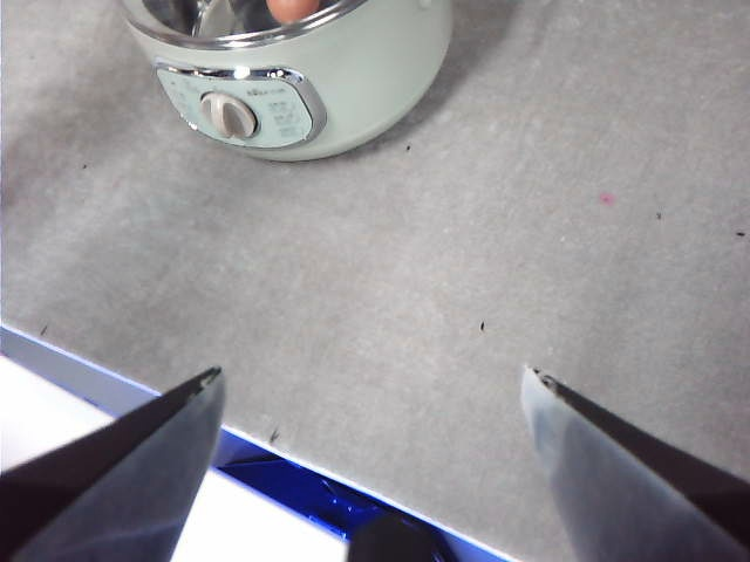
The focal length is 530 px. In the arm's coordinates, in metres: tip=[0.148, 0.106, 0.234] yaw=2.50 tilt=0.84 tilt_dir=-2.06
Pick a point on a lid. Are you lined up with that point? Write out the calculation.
Lid: pixel (218, 18)
Where the gripper would land, going straight down: (437, 475)
Offset right in the image ≈ -0.164 m
Offset up in the image ≈ 0.347 m
Image right, in the arm's axes = (cos(yaw), sin(yaw)) = (cos(2.50), sin(2.50)) = (-0.801, 0.598)
Image up, in the arm's axes = (-sin(yaw), cos(yaw)) = (-0.598, -0.801)
Move = offset right · image right + offset up · image up = -0.164 · (-0.801, 0.598) + 0.347 · (-0.598, -0.801) = (-0.076, -0.376) m
Target = tip + move = (0.148, 0.106) + (-0.076, -0.376) = (0.072, -0.270) m
Distance to move = √((-0.076)² + (-0.376)²) = 0.384 m
Lined up (within 0.02 m)? 0.384 ≥ 0.02, so no
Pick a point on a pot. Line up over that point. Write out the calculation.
Pot: pixel (341, 83)
Where the gripper would land, going straight down: (437, 475)
Offset right in the image ≈ -0.052 m
Offset up in the image ≈ 0.238 m
Image right, in the arm's axes = (cos(yaw), sin(yaw)) = (cos(2.50), sin(2.50)) = (-0.801, 0.598)
Image up, in the arm's axes = (-sin(yaw), cos(yaw)) = (-0.598, -0.801)
Move = offset right · image right + offset up · image up = -0.052 · (-0.801, 0.598) + 0.238 · (-0.598, -0.801) = (-0.101, -0.222) m
Target = tip + move = (0.148, 0.106) + (-0.101, -0.222) = (0.047, -0.116) m
Distance to move = √((-0.101)² + (-0.222)²) = 0.244 m
Lined up before the move (within 0.02 m)? 0.244 ≥ 0.02, so no
